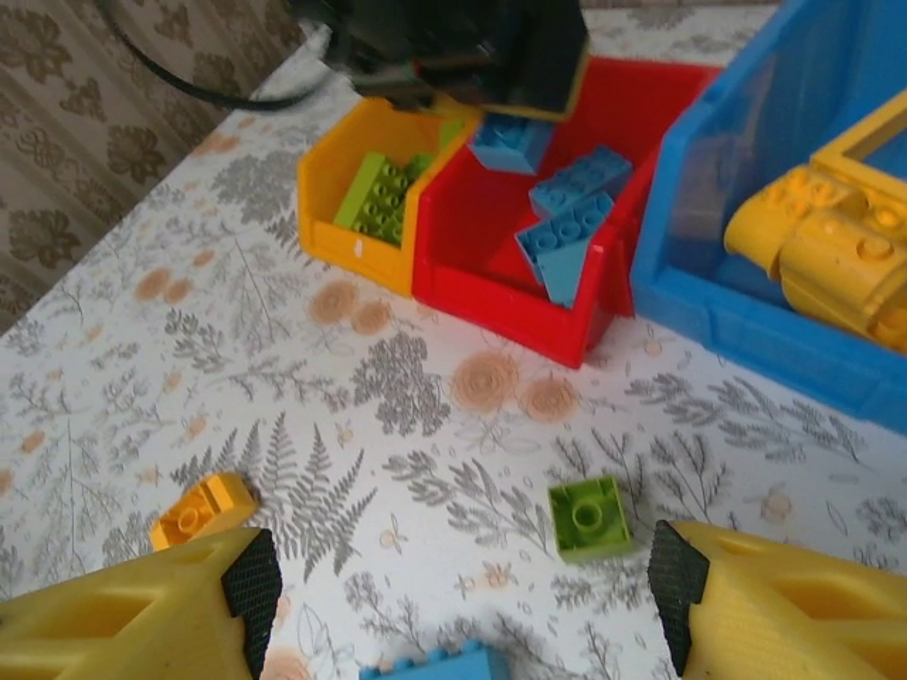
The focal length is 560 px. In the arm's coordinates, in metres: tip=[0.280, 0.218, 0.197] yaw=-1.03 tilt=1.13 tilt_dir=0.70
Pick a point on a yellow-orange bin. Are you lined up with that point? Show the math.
Yellow-orange bin: pixel (386, 131)
Going straight down, the gripper lands at: (604, 677)
Gap right in the image: about -0.094 m
Gap up in the image: about 0.358 m
Image right, in the arm's axes = (cos(yaw), sin(yaw)) = (cos(-1.03), sin(-1.03)) = (0.515, -0.857)
Image up, in the arm's axes = (-sin(yaw), cos(yaw)) = (0.857, 0.515)
Move = gap right * image right + gap up * image up = -0.094 * (0.515, -0.857) + 0.358 * (0.857, 0.515) = (0.258, 0.265) m
New position = tip + move = (0.280, 0.218) + (0.258, 0.265) = (0.538, 0.483) m
Length of the move = sqrt(0.258^2 + 0.265^2) = 0.370 m
Lined up (within 0.02 m)? 0.370 >= 0.02, so no
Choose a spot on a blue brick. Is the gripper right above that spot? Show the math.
Blue brick: pixel (508, 142)
Going straight down, the gripper lands at: (604, 677)
Gap right in the image: about 0.006 m (as if seen from straight overhead; perspective puts the point's pixel left of the landing spot)
Gap up in the image: about 0.211 m
Image right, in the arm's axes = (cos(yaw), sin(yaw)) = (cos(-1.03), sin(-1.03)) = (0.515, -0.857)
Image up, in the arm's axes = (-sin(yaw), cos(yaw)) = (0.857, 0.515)
Move = gap right * image right + gap up * image up = 0.006 * (0.515, -0.857) + 0.211 * (0.857, 0.515) = (0.184, 0.104) m
New position = tip + move = (0.280, 0.218) + (0.184, 0.104) = (0.464, 0.322) m
Length of the move = sqrt(0.184^2 + 0.104^2) = 0.211 m
Lined up (within 0.02 m)? 0.211 >= 0.02, so no
